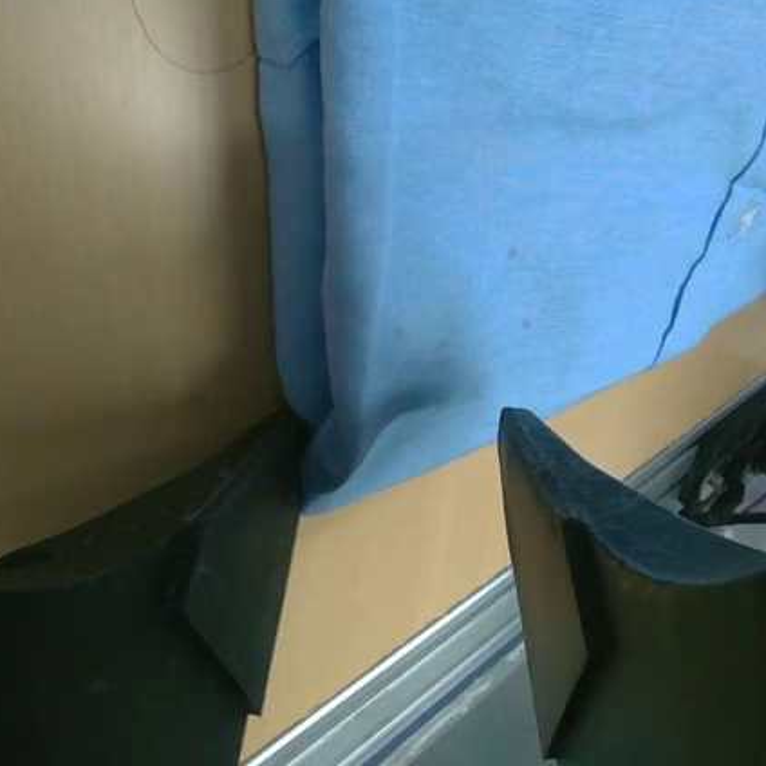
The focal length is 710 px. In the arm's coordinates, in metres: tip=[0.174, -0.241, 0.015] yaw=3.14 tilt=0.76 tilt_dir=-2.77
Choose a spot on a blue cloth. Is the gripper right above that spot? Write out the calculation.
Blue cloth: at (568, 125)
Where the gripper would land: (398, 419)
Error right in the image ≈ 0.040 m
Error up in the image ≈ 0.055 m
Image right, in the arm's axes = (cos(yaw), sin(yaw)) = (cos(3.14), sin(3.14)) = (-1.000, 0.002)
Image up, in the arm's axes = (-sin(yaw), cos(yaw)) = (-0.002, -1.000)
Move = error right × image right + error up × image up = 0.040 × (-1.000, 0.002) + 0.055 × (-0.002, -1.000) = (-0.040, -0.055) m
Target = tip + move = (0.174, -0.241) + (-0.040, -0.055) = (0.134, -0.296) m
Length of the move = √((-0.040)² + (-0.055)²) = 0.068 m
Lined up (within 0.02 m)? 0.068 ≥ 0.02, so no
